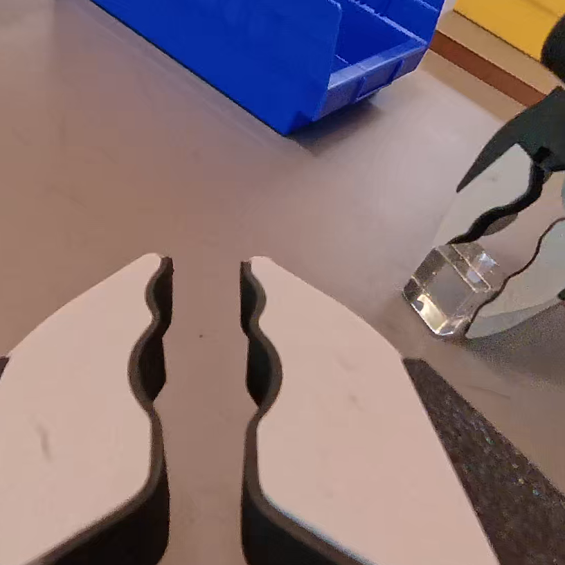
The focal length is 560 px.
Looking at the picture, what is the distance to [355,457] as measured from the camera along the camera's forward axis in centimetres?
7.7

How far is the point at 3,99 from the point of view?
342mm

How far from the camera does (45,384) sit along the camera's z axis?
83mm

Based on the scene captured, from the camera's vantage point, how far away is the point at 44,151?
323 millimetres

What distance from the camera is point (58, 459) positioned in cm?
7.1

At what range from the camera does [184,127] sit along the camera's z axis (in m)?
0.401

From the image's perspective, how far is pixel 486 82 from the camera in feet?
2.316

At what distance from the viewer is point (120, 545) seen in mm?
65

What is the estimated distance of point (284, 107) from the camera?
42.7 centimetres
